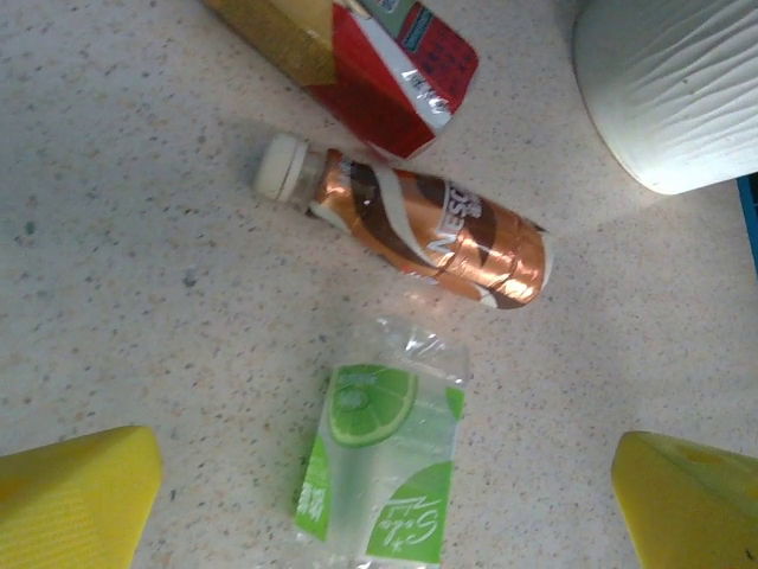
Query: Tell me how to nudge the arm so it's aiming right at the white cap seen at <282, 160>.
1: right 5.0 centimetres, up 2.6 centimetres 2: left 5.0 centimetres, up 2.6 centimetres 3: left 5.0 centimetres, down 2.6 centimetres 4: right 5.0 centimetres, down 2.6 centimetres
Result: 2
Query: Tell me the along-axis distance from the gripper's tips to the green lime label seen at <409, 530>.
1: 12.0 centimetres 2: 18.7 centimetres 3: 5.0 centimetres 4: 7.8 centimetres
Result: 3
Query: What's the forward offset of the white cap seen at <282, 160> from the fingertips along the tool axis?
1: 15.2 centimetres 2: 31.0 centimetres 3: 7.4 centimetres
Result: 1
Query: How much do the fingers need to go left or right to get in line with the green lime label seen at <409, 530>? Answer in cm.
Result: Right 1.0 centimetres
